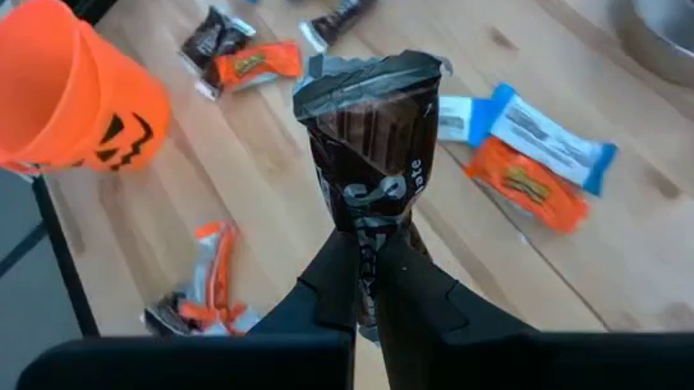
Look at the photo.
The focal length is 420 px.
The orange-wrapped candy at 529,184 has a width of 1.2 in.
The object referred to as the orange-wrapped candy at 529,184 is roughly 3.0 in long.
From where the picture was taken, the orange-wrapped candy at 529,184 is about 10.4 in away.
